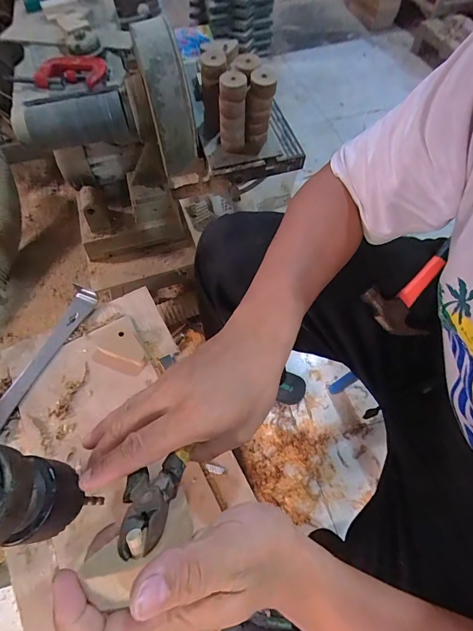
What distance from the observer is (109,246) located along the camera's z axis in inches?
31.37

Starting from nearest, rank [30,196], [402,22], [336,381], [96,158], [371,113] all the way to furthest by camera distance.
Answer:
[96,158] → [336,381] → [30,196] → [371,113] → [402,22]

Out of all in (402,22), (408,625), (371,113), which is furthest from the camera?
(402,22)

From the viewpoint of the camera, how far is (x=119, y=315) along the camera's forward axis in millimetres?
482

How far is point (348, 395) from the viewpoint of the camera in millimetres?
897

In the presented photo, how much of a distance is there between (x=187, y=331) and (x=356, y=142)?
0.732m

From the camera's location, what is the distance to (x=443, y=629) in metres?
0.233

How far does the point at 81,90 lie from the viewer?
0.610 metres

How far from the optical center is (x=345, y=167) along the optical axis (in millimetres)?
356

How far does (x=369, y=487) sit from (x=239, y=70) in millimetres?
862

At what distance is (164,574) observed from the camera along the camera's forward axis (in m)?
0.165

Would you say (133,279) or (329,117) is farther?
(329,117)

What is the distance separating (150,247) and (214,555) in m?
0.728

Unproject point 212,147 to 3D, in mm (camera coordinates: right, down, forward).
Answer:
(-39, -277, 567)

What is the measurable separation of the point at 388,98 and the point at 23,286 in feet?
5.438

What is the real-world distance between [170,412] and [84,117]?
0.631 metres

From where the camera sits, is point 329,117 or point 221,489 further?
point 329,117

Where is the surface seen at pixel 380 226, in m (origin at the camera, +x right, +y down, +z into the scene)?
(0.147, -0.091, 0.351)

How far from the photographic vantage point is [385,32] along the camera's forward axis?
67.37 inches

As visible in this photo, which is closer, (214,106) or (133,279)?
(214,106)

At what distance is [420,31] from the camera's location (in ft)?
5.251

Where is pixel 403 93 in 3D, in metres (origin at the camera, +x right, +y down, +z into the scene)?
(0.738, -0.981, 1.525)

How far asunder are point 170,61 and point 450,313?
1.673ft
